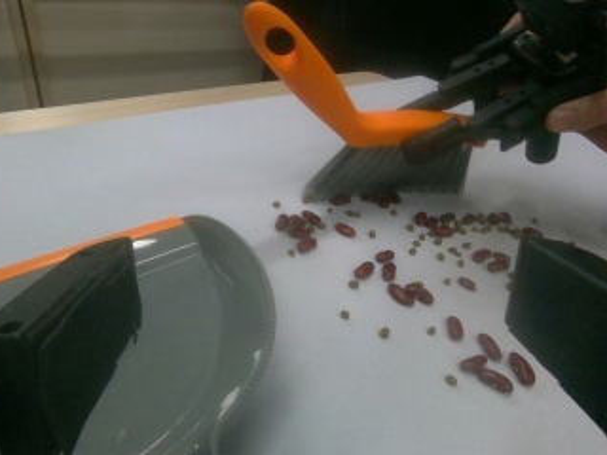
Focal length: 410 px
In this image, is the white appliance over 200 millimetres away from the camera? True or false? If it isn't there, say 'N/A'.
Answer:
N/A
